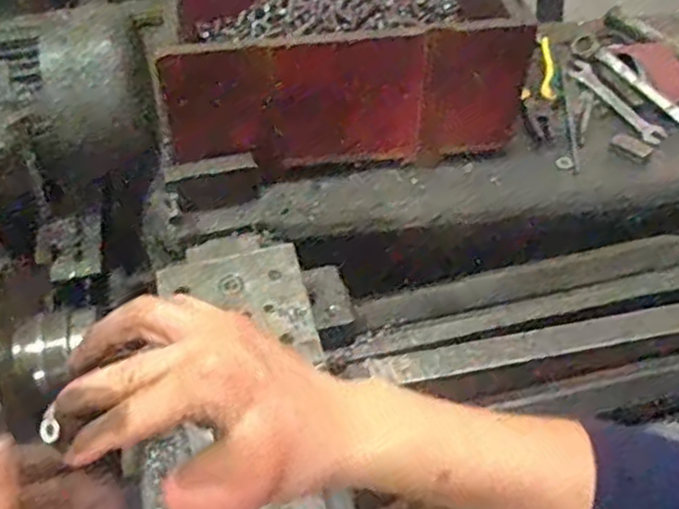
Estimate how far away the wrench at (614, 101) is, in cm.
81.2
